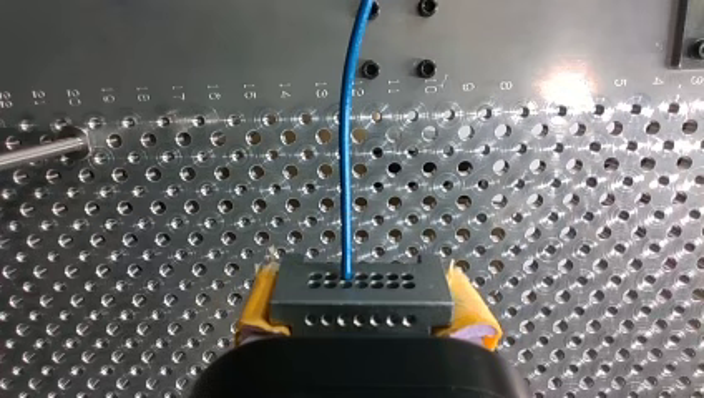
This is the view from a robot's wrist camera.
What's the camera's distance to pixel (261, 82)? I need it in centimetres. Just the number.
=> 27.6
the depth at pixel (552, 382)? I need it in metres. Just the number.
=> 0.324
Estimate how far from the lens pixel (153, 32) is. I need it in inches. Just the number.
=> 10.7
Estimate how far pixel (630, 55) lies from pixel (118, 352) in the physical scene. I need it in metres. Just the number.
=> 0.351
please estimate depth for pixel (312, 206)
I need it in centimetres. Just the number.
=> 29.4
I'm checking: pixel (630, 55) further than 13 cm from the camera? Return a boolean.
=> True
